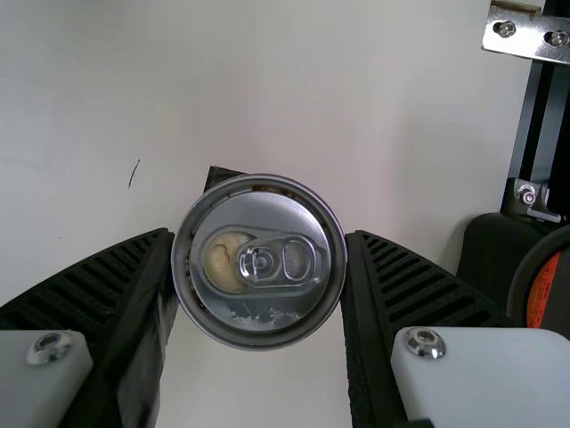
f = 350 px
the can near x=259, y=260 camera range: 11.0 cm
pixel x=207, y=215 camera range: 11.2 cm
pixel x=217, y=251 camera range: 11.1 cm
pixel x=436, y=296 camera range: 8.7 cm
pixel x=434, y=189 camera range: 26.2 cm
